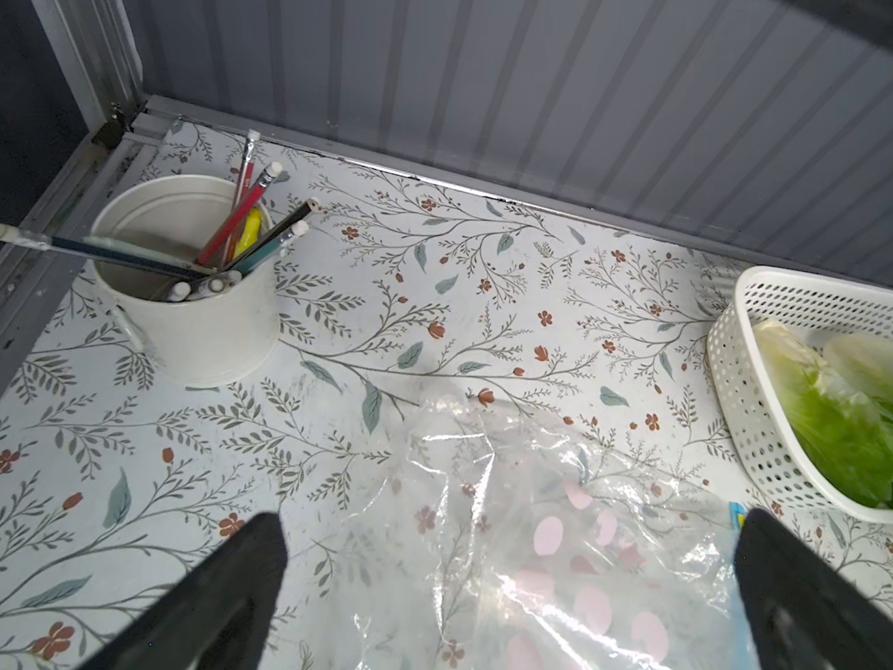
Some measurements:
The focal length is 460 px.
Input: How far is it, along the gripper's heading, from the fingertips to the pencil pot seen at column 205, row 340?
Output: approx. 18.1 cm
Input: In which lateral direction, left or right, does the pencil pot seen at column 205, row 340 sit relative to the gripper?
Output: left
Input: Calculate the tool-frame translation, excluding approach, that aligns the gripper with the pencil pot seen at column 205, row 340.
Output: 19.3 cm to the left and 8.0 cm down
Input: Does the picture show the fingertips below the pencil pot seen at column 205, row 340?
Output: yes
